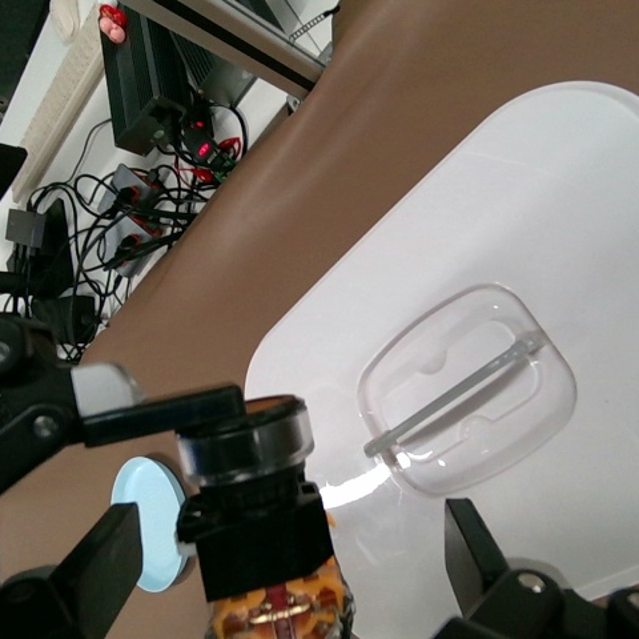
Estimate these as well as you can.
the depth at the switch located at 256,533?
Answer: 0.144 m
